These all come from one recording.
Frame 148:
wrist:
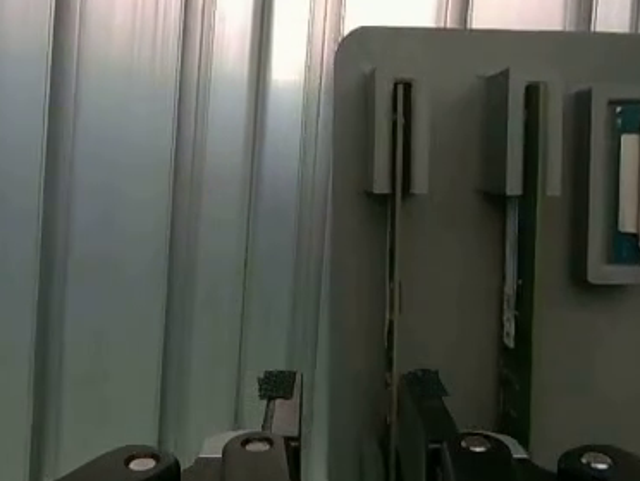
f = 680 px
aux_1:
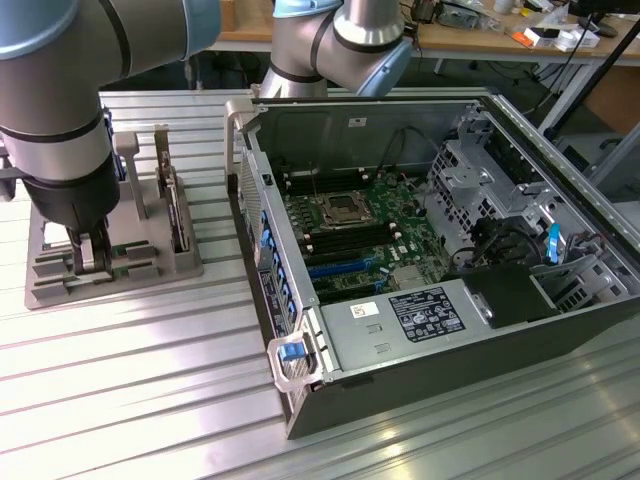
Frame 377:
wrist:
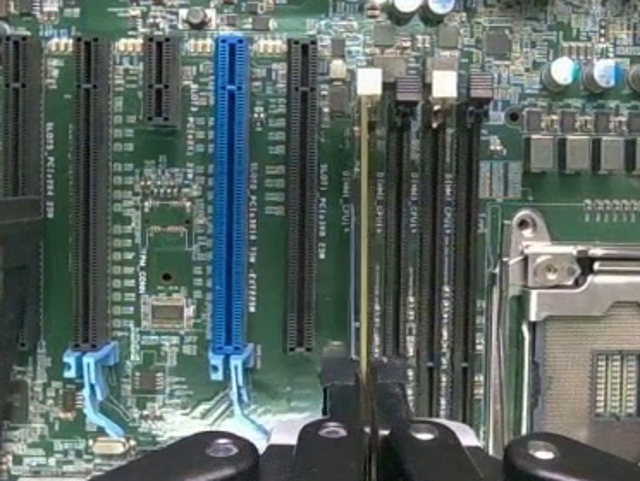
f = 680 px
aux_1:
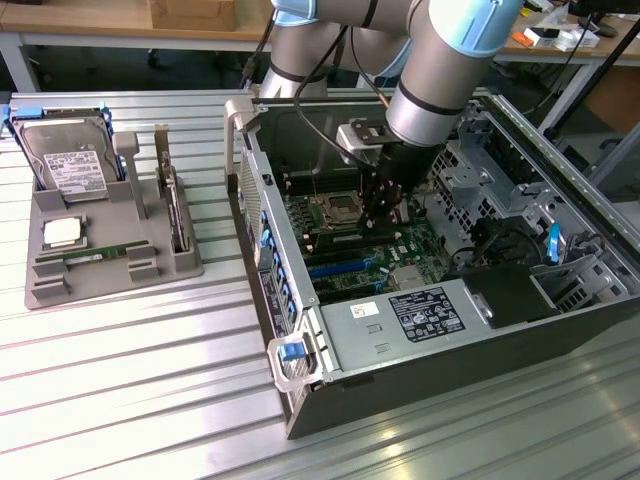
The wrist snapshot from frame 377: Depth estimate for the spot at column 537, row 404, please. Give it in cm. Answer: 20.8 centimetres
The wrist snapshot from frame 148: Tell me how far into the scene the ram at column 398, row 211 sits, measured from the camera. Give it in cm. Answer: 18.3 centimetres
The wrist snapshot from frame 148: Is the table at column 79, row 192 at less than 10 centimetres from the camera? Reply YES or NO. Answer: NO
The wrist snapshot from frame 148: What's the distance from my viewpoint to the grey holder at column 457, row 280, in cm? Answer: 20.4 centimetres
